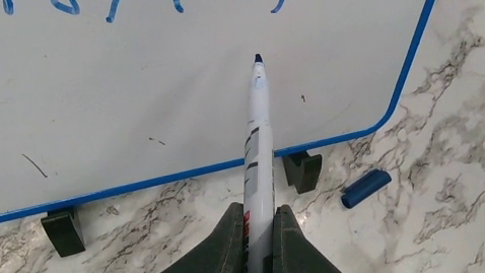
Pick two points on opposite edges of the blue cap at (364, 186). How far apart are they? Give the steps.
Physical span ≈ 4.3 cm
Edges: (342, 202), (387, 171)
Apparent span = √((387 - 342)² + (202 - 171)²) = 55 px
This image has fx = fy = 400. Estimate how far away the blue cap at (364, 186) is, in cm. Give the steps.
Depth = focal length × physical span / apparent span = 400 × 4.3 / 55 = 31.3 cm
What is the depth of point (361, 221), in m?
0.30
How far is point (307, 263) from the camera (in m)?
0.09
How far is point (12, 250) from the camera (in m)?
0.22
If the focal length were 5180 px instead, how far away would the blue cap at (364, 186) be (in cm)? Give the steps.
Depth = focal length × physical span / apparent span = 5180 × 4.3 / 55 = 405.0 cm
